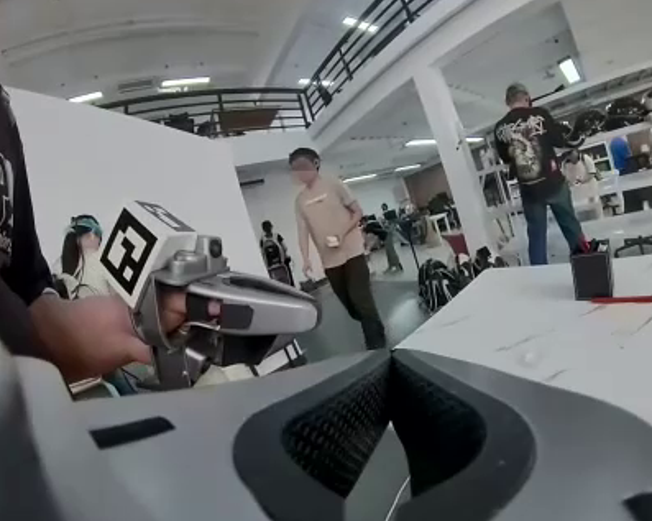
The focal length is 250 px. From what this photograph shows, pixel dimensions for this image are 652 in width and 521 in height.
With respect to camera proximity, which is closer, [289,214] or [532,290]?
[532,290]

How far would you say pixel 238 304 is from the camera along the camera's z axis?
7.47 inches

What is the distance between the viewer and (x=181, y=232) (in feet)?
0.69

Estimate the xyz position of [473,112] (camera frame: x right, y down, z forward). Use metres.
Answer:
(2.620, -2.775, 3.547)

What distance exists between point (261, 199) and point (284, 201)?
0.46 metres

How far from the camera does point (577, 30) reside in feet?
3.77

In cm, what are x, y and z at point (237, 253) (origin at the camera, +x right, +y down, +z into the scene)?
(-73.1, -4.7, 209.4)

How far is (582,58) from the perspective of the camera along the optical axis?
1551 millimetres

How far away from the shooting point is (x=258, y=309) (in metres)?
0.19

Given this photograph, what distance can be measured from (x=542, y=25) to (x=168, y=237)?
371.9cm

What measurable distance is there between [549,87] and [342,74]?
3.48 metres

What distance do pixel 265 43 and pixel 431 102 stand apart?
503.9 cm

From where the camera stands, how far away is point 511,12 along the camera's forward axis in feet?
3.35

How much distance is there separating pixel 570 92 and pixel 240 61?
7417 mm

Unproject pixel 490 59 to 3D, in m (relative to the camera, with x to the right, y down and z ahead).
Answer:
(1.979, -2.636, 2.125)

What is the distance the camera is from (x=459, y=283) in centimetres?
185.0

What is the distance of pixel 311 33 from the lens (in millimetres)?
4676

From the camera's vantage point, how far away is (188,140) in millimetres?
1956

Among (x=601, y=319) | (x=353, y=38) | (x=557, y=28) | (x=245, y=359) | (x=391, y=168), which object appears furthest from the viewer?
(x=391, y=168)

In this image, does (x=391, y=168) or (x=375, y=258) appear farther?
(x=375, y=258)

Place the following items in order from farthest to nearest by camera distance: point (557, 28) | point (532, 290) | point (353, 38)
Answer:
point (353, 38) > point (557, 28) > point (532, 290)

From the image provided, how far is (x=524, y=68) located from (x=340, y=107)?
2857mm

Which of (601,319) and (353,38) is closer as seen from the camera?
(601,319)
